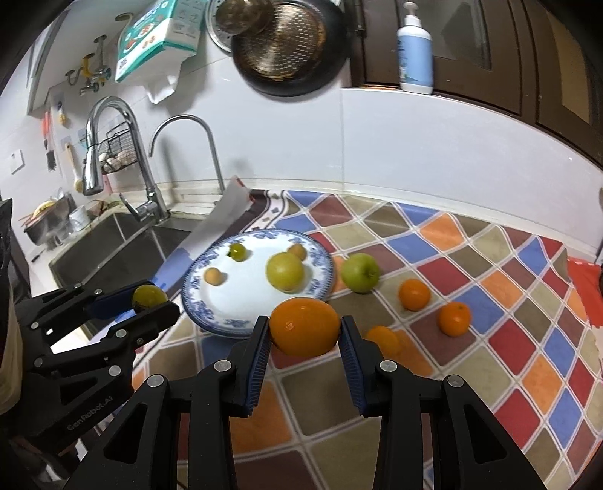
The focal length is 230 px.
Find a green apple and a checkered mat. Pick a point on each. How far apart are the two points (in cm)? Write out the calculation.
Green apple: pixel (360, 272), depth ~ 26.9 cm
Checkered mat: pixel (490, 339), depth ~ 20.5 cm
Gap across the image ~ 18.3 cm
Depth gap = 26.9 - 20.5 = 6.4 cm
Total distance = sqrt(gap across the image**2 + depth gap**2) = sqrt(18.3**2 + 6.4**2) = 19.4 cm
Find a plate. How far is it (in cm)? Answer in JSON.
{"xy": [200, 298], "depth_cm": 29.3}
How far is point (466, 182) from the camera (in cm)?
33.4
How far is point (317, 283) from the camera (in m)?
0.298
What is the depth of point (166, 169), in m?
0.583
